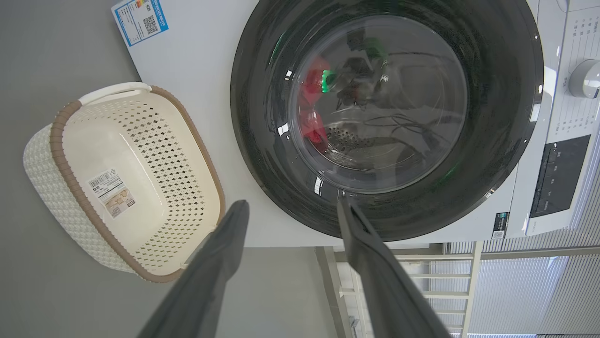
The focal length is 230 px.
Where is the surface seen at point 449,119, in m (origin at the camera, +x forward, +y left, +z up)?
(0.356, -0.236, 0.068)

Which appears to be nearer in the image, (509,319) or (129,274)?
(129,274)

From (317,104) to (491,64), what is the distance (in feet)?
0.860

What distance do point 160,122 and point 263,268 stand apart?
2.134ft

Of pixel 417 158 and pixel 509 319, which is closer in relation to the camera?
pixel 417 158

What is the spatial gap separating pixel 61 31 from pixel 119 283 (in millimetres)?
429

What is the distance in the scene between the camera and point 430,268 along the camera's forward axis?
1400 millimetres

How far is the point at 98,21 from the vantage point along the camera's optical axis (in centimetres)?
40.4

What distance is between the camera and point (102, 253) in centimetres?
30.0

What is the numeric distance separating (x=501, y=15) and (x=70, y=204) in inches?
21.91

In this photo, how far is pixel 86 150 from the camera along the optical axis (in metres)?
0.368

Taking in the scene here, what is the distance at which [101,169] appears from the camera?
0.386m

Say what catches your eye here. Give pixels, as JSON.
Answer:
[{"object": "control panel", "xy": [560, 174]}, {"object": "knob", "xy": [585, 77]}]

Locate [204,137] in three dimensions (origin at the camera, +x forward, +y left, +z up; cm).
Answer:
(47.4, 19.3, 5.4)

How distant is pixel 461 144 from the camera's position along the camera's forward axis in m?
0.356

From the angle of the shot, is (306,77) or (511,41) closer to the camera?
(511,41)

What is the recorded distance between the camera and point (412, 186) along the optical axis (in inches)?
15.79

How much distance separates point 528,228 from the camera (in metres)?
0.402
